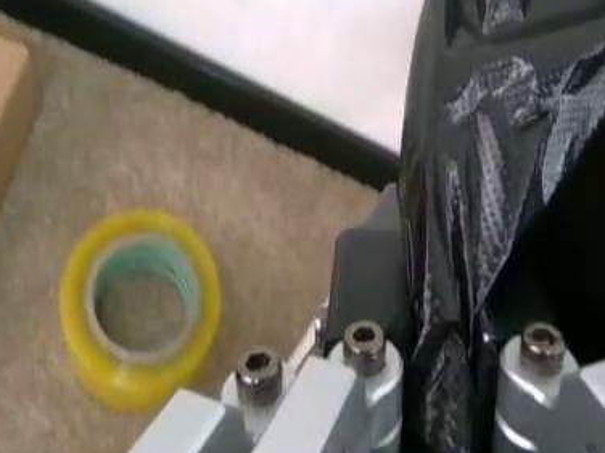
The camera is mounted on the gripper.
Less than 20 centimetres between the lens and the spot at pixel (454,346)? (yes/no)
Yes
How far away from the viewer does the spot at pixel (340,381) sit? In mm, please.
77 millimetres or so.
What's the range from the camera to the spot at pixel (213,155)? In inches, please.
It's roughly 21.8 inches from the lens.
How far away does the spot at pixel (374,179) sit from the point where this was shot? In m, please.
Depth: 0.587 metres.
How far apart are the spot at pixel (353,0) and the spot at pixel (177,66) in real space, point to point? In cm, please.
Around 19.2 centimetres, point to point.
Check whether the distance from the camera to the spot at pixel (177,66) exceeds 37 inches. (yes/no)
No
